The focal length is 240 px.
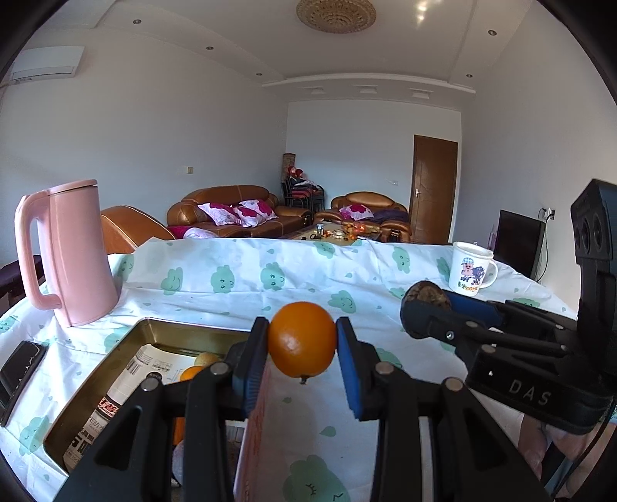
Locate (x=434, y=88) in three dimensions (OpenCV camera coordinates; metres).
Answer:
(2.151, -2.840, 2.559)

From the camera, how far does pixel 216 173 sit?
3005 millimetres

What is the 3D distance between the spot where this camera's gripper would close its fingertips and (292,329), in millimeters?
27

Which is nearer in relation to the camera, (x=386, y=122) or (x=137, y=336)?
(x=137, y=336)

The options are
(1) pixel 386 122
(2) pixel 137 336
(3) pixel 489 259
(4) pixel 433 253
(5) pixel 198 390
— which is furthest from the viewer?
(1) pixel 386 122

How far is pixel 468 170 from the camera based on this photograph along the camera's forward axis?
304.8cm

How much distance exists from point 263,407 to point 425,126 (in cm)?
484.0

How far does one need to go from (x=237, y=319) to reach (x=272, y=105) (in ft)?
15.529

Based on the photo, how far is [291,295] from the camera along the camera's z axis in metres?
0.390

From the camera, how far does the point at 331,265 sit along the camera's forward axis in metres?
0.456

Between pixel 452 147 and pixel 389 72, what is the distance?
5.968 feet

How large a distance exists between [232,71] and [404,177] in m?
3.510

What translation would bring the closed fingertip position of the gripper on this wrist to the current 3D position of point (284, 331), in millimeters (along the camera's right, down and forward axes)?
(-8, -4, -26)

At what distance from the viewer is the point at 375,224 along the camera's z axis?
332.1cm

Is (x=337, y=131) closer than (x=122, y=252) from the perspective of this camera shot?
No

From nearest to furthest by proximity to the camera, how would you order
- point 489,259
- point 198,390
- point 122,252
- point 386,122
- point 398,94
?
point 198,390, point 489,259, point 122,252, point 398,94, point 386,122

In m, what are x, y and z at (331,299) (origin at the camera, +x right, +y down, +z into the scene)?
(0.050, 0.058, 0.392)

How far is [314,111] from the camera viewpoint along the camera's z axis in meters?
4.117

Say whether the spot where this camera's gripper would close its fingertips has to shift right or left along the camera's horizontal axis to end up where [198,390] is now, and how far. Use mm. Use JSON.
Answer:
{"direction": "left", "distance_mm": 33}

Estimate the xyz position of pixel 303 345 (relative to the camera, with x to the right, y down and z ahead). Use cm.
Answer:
(0.1, 3.6, 10.1)

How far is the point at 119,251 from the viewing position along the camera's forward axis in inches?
38.95

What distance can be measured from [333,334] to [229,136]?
12.146 ft

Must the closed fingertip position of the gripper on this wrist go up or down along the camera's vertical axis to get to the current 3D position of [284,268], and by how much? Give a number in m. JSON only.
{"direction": "up", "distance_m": 0.026}

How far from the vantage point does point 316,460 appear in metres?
0.133

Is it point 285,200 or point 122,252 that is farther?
point 285,200

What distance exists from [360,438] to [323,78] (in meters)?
4.332

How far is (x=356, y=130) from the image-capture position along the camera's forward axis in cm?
394.5
